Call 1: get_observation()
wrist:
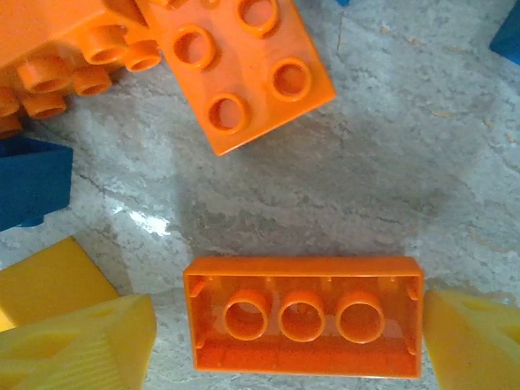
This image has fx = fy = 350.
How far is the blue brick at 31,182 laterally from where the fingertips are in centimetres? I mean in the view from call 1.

My estimate is 7.0 cm left.

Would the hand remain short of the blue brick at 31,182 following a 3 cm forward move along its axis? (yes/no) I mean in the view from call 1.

no

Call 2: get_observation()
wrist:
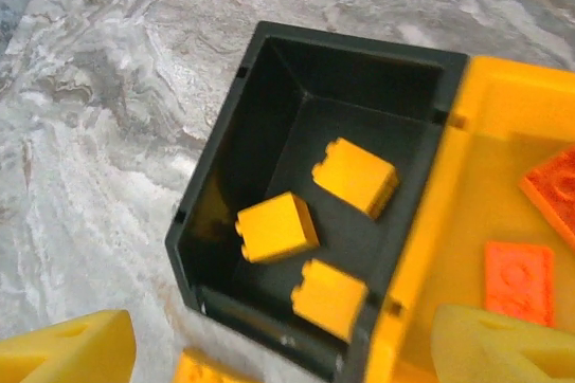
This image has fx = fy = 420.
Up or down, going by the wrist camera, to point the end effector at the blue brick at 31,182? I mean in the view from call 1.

Shift up.

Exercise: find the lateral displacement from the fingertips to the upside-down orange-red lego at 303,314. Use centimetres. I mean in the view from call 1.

About 0.5 cm right, I think.

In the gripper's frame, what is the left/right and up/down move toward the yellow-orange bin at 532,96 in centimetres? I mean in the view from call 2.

Shift it 11.7 cm right and 2.2 cm up.

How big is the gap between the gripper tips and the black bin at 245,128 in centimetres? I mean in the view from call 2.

Looks like 17.0 cm.

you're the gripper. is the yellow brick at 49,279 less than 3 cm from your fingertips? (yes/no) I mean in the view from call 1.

no

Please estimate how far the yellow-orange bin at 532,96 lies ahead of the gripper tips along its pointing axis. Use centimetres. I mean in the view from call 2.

11.7 cm more.

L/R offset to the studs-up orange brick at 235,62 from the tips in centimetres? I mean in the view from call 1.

Best guess: 1.2 cm left.

